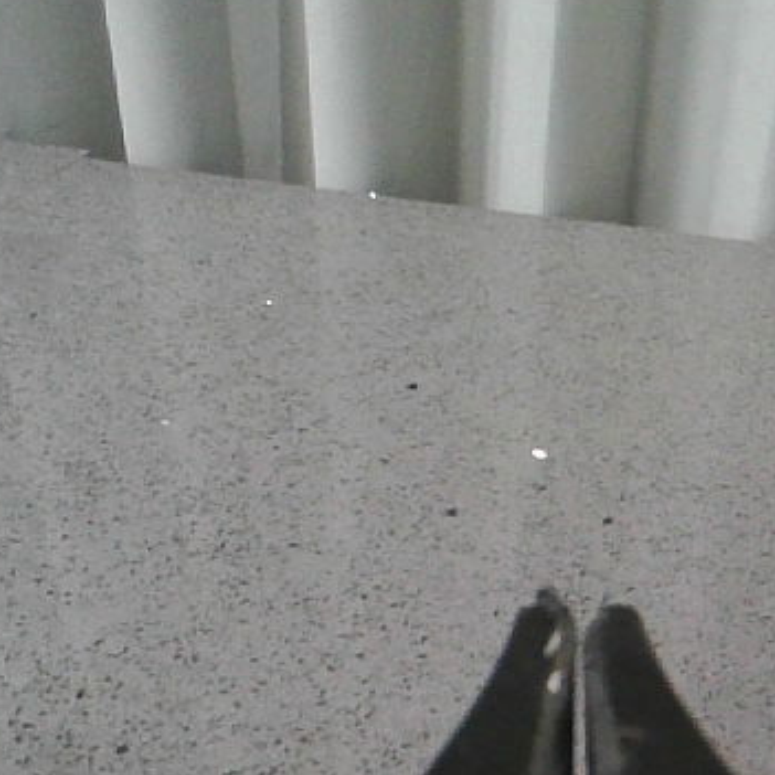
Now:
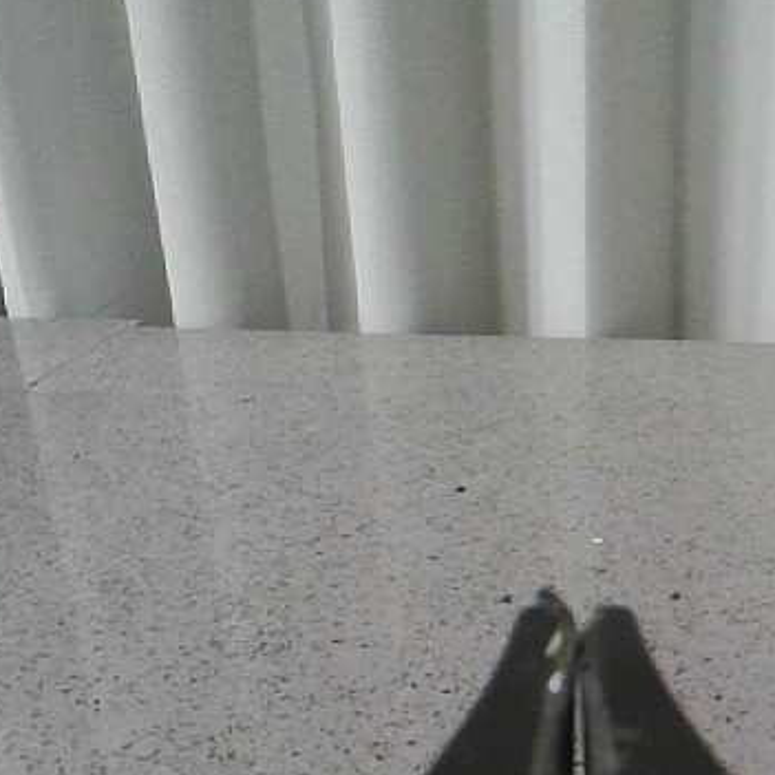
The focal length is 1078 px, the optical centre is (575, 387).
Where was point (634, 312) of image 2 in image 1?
[590, 188]
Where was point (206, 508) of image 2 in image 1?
[164, 387]
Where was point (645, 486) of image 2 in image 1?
[589, 396]
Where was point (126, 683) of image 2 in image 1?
[95, 576]
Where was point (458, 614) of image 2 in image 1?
[406, 525]
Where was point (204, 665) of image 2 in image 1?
[167, 562]
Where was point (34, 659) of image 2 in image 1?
[5, 543]
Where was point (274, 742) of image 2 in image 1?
[235, 647]
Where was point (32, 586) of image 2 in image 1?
out of view
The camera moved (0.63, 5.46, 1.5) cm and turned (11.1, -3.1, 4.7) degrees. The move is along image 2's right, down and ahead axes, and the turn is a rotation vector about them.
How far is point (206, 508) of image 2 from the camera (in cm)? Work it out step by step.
In image 1: (164, 387)
Lens distortion: small
With the camera's turn undone = (164, 387) rotated by (-11.1, 3.1, -4.7) degrees = (231, 628)
Disparity in y = 628 - 508 = 120 px
Pixels from centre = 628 - 387 = 241 px
Depth = (focal length * move down - pixels from centre * move ahead) / disparity = (1078 * 5.46 - 241 * 1.5) / 120 = (5885.88 - 361.5) / 120 = 5524.38 / 120 = 46.0 cm
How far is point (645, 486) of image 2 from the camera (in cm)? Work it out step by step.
In image 1: (589, 396)
Lens distortion: small
With the camera's turn undone = (589, 396) rotated by (-11.1, 3.1, -4.7) degrees = (658, 604)
Disparity in y = 604 - 486 = 118 px
Pixels from centre = 604 - 387 = 217 px
Depth = (focal length * move down - pixels from centre * move ahead) / disparity = (1078 * 5.46 - 217 * 1.5) / 118 = (5885.88 - 325.5) / 118 = 5560.38 / 118 = 47.1 cm
